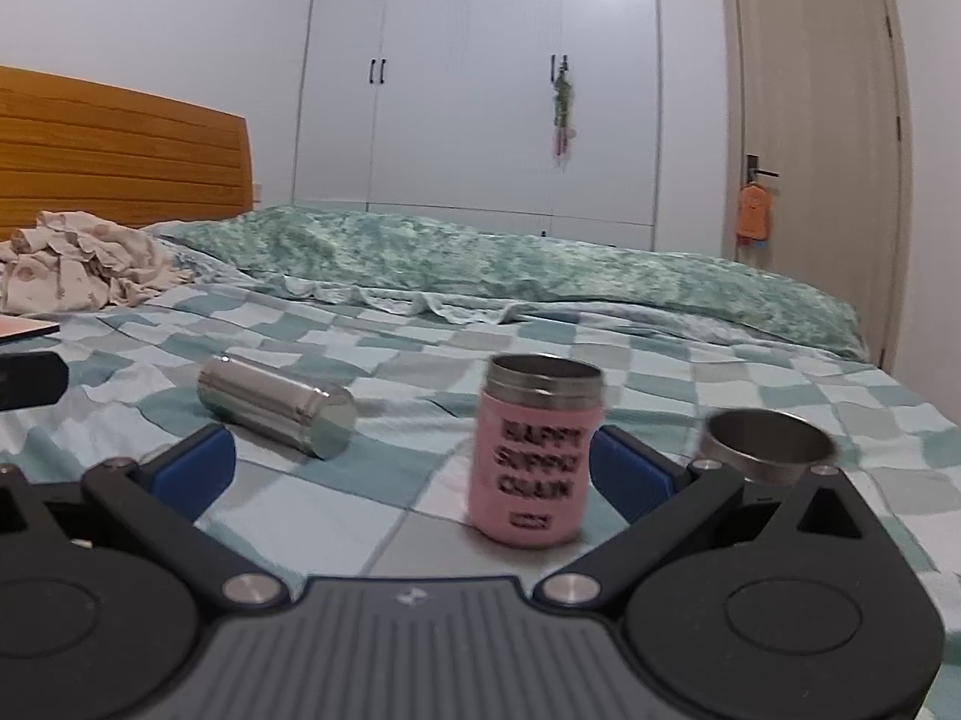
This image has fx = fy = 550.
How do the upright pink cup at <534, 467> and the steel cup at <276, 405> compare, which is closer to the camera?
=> the upright pink cup
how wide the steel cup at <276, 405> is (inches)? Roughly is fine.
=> 2 inches
